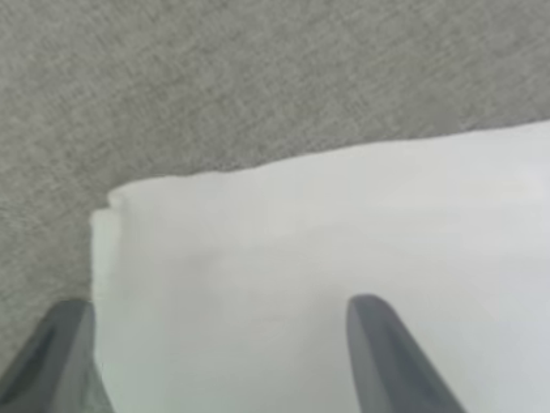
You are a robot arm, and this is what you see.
**Question:** The spot at column 77, row 7 closer than the spot at column 286, row 356? Reply YES or NO.
**Answer:** NO

**Question:** Camera-to-spot at column 143, row 181 range? Use metres. No need to be exact. Number only.
**Answer:** 0.14

**Question:** how far away is the spot at column 286, row 288 from the camera in this shot
Use metres. No need to be exact. Number only.
**Answer:** 0.13

**Question:** Let me check the distance from the spot at column 392, row 4 to the spot at column 286, row 356. Use metres. No need to be exact. Number only.
**Answer:** 0.08

**Question:** Depth of the spot at column 392, row 4 from the viewer? Use metres. No need to be exact. Number only.
**Answer:** 0.15

**Question:** What's the camera depth reading for the spot at column 365, row 68? Use metres. No need to be exact. Number only.
**Answer:** 0.15

**Question:** Find the real distance, not the image one, between the spot at column 286, row 288 and the spot at column 110, row 101. Use metres. No need to be exact. Number only.
**Answer:** 0.06

